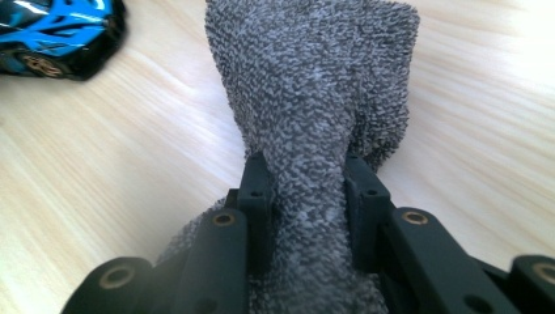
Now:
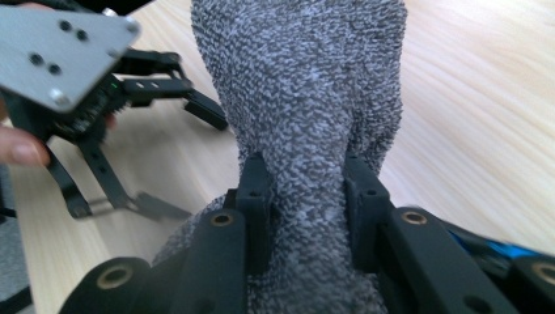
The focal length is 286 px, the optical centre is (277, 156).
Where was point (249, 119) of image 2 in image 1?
moved
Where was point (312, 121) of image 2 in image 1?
moved
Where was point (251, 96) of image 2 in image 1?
moved
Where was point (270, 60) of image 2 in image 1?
moved
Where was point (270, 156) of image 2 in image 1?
moved
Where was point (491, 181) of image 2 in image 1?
out of view
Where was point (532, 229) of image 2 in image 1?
out of view
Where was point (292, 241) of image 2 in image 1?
moved
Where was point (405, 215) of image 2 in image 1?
on the gripper
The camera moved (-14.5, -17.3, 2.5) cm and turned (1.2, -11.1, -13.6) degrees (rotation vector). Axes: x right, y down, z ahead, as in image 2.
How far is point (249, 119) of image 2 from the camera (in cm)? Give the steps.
In image 1: it moved, so can't triangulate
Depth ≈ 9.5 cm
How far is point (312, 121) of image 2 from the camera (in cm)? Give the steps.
In image 1: it moved, so can't triangulate
Depth ≈ 8.4 cm
